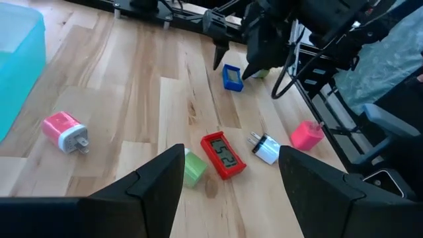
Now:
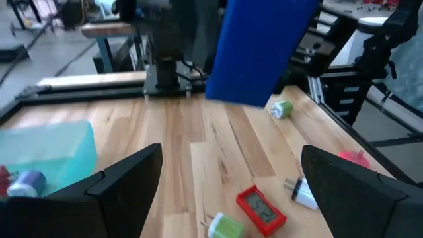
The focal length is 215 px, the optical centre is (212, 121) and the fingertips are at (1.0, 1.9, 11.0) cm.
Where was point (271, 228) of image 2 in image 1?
[231, 172]
